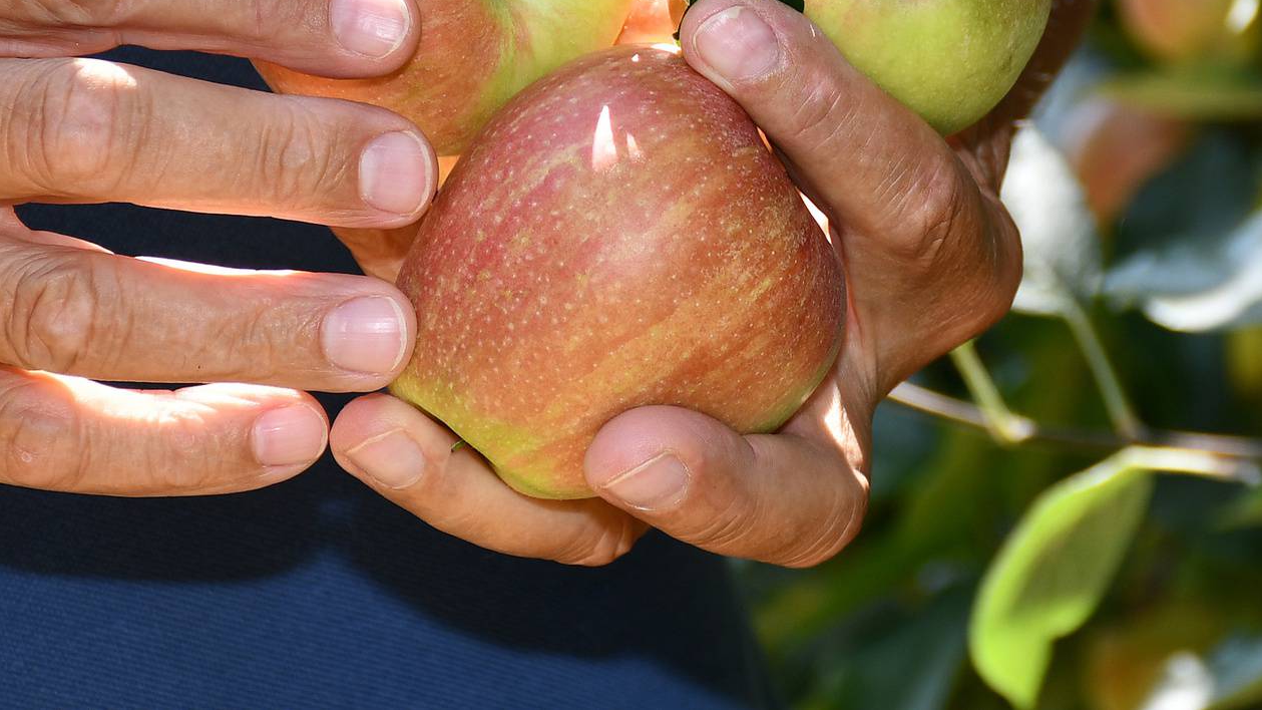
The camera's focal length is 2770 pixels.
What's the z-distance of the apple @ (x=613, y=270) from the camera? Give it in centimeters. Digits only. 43.2
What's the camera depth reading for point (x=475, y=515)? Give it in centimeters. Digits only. 44.6
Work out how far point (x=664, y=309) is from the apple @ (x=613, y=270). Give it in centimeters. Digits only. 1.0
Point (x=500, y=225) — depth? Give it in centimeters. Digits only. 43.7
